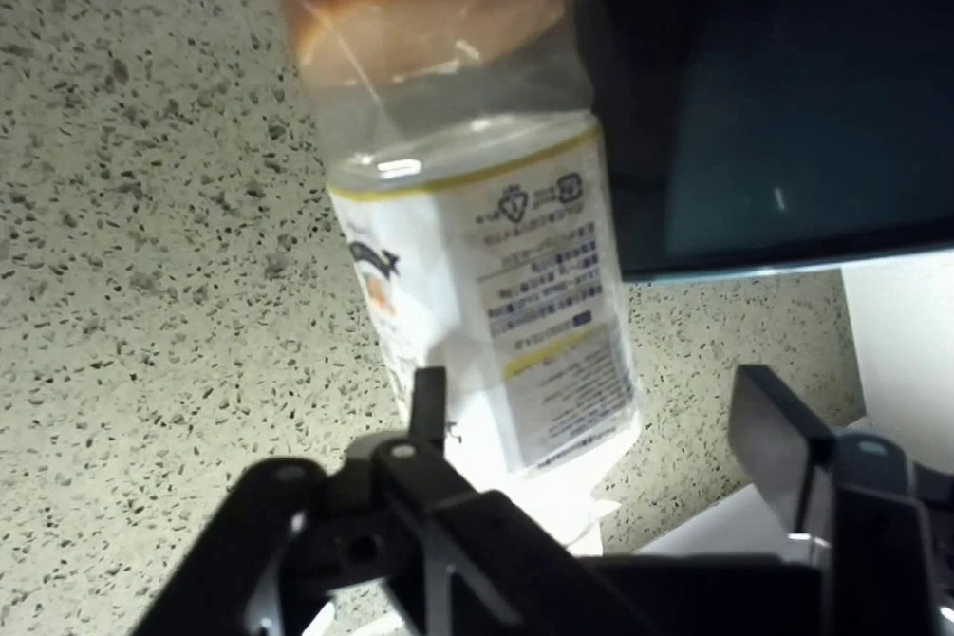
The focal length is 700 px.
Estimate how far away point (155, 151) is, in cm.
27.0
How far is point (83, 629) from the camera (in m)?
0.26
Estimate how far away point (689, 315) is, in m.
0.40
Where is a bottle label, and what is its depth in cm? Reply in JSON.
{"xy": [482, 246], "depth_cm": 13.9}
